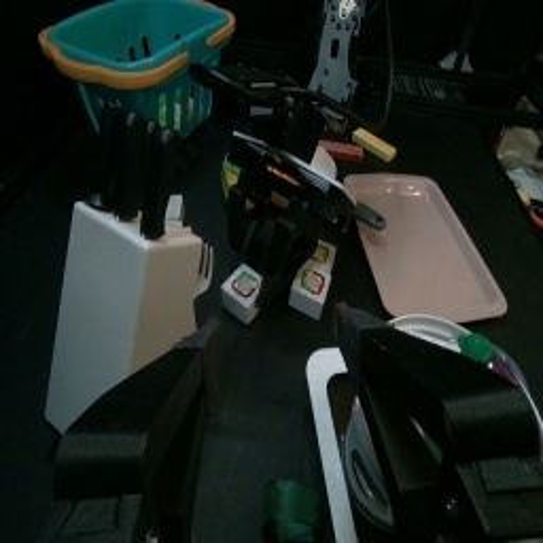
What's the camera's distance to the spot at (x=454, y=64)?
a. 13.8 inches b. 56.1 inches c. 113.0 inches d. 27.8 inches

d

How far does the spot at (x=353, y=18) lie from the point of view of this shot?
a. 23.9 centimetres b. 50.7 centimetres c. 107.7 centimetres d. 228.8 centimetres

b

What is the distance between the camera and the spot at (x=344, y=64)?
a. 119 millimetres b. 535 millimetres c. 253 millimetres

b

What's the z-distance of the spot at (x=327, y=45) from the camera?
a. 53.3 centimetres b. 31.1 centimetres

a

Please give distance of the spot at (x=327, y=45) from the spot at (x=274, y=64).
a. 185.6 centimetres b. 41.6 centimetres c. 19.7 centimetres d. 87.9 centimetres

c

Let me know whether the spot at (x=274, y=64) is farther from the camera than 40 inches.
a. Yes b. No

b

